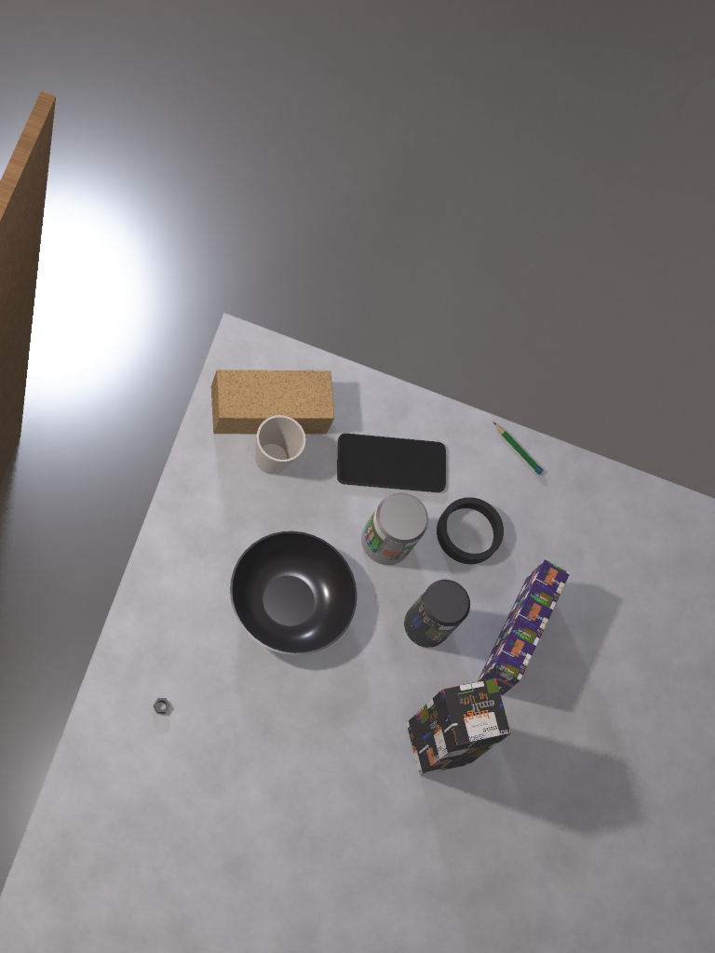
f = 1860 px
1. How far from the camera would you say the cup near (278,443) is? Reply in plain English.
The photo places the cup near (278,443) at a depth of 2.67 m.
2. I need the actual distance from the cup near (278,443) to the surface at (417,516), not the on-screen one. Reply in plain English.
Taking depth into account, the cup near (278,443) and the surface at (417,516) are 0.24 m apart.
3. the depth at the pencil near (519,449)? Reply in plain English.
The camera is separated from the pencil near (519,449) by 2.74 m.
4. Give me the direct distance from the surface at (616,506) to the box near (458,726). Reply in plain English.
A string stretched from the surface at (616,506) to the box near (458,726) would measure 0.53 m.
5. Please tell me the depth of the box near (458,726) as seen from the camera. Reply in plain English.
From the viewpoint of this photo, the box near (458,726) is 2.37 m away.
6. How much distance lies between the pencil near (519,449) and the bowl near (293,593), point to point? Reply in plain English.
The 3D distance between the pencil near (519,449) and the bowl near (293,593) comes to 0.41 m.
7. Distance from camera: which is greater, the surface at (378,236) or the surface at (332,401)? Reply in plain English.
Of the surface at (378,236) and the surface at (332,401), the one with the larger depth is the surface at (378,236).
